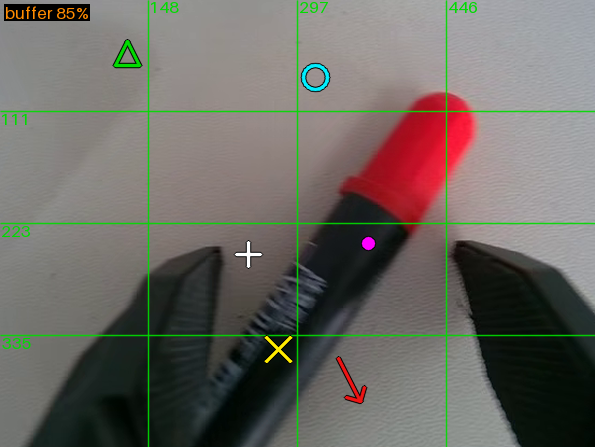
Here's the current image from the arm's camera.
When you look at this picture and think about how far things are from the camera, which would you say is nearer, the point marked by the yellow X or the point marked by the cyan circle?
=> The point marked by the yellow X.
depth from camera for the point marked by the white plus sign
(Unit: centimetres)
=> 10.1 centimeters.
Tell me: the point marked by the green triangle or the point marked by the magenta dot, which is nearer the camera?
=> The point marked by the magenta dot.
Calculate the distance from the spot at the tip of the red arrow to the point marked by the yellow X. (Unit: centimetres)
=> 2.4 centimeters.
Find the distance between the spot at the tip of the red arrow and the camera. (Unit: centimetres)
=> 9.4 centimeters.
